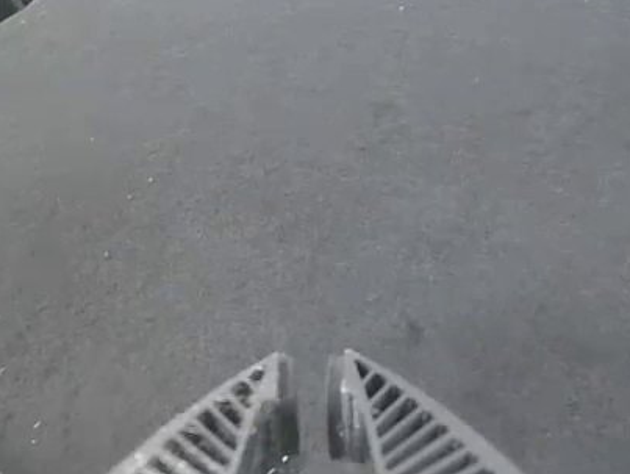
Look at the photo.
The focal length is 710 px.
Question: Which is closer to where the photo was taken from, the point at (391, 152) or the point at (316, 52)? Return JSON.
Answer: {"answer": "point at (391, 152)"}

Question: How far is the point at (160, 277) from where the picture was taken in millimetres? Return JSON.
Answer: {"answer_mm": 252}

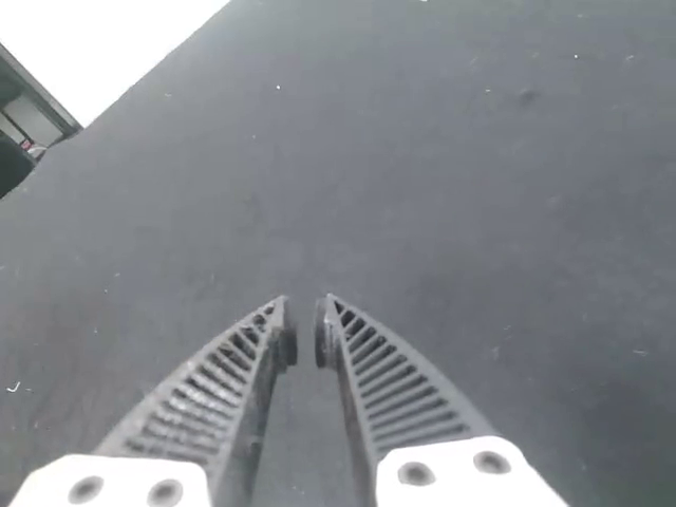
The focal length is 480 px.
Question: Which is closer to where the photo was taken from, the point at (319, 43) or the point at (261, 171)? Return JSON.
Answer: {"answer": "point at (261, 171)"}

Question: How far is the point at (631, 244) from where the picture was taken in millimetres? Return JSON.
Answer: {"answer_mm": 193}

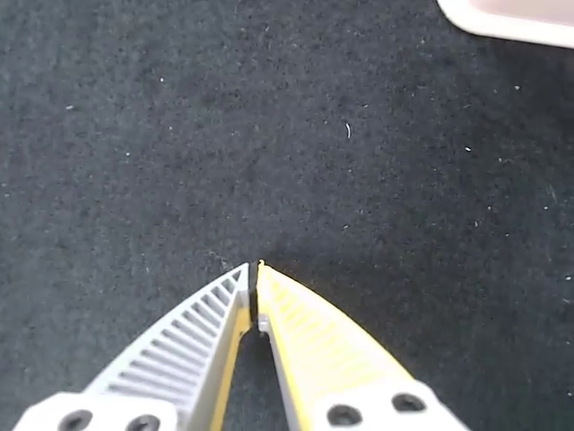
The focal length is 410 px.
Question: How far is the point at (465, 291) from where the picture was taken in millimetres? Return JSON.
Answer: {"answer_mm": 139}

